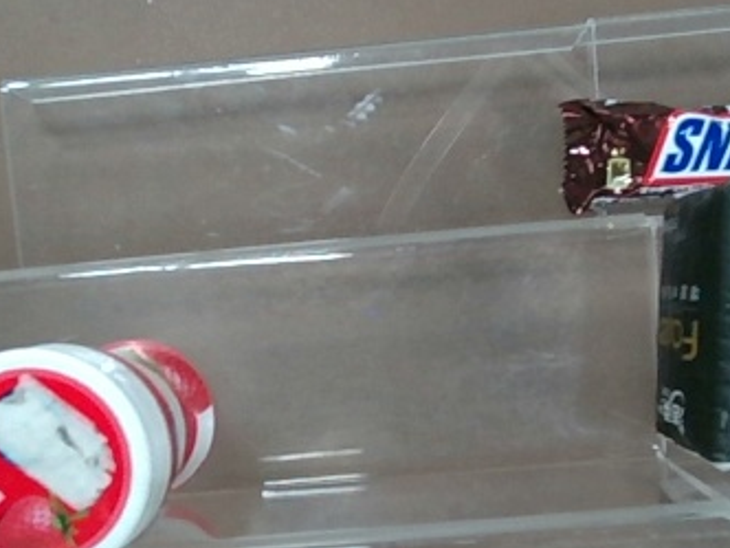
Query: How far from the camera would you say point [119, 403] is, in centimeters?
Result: About 19.2 centimeters from the camera.
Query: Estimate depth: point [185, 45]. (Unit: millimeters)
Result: I'd say 369 millimeters.
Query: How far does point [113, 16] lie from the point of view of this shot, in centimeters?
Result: Roughly 37.1 centimeters.
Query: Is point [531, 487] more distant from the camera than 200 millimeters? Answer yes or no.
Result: yes
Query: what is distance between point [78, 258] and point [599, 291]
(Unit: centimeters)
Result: Roughly 22.1 centimeters in a straight line.
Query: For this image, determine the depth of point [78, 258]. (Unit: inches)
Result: Its depth is about 14.4 inches.
